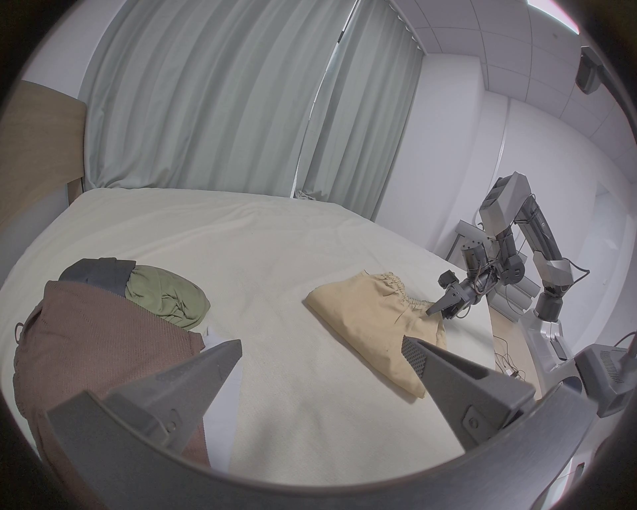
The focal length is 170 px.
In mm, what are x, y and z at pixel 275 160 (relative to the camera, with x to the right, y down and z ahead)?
(-315, -693, 1144)

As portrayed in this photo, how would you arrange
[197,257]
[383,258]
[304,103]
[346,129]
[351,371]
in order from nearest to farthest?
[351,371] → [197,257] → [383,258] → [304,103] → [346,129]

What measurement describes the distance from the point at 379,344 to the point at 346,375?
0.068m

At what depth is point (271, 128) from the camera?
981 mm

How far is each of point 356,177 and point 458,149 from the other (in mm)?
1363

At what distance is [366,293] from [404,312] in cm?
9.8

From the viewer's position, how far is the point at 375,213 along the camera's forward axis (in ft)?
7.213

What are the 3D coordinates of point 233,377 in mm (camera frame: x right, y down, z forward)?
(-95, 137, 155)

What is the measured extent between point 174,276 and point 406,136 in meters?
2.547

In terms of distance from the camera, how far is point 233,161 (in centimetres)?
96.1

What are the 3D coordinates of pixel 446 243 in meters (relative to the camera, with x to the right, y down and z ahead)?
(1.729, -0.157, 1.993)

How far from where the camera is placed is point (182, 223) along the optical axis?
0.439m

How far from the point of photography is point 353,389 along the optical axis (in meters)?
0.189

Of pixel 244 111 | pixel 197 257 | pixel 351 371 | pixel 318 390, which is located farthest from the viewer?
pixel 244 111

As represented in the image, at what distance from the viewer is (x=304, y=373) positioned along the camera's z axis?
19.7 cm

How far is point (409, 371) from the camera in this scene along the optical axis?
204 mm

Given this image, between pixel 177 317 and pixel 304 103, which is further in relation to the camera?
pixel 304 103

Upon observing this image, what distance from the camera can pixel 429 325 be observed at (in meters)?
0.285

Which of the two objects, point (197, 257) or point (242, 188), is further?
point (242, 188)

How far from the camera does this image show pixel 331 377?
201 mm

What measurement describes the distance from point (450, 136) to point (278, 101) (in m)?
1.996

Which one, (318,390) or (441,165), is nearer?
(318,390)

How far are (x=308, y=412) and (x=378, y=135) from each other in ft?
7.107
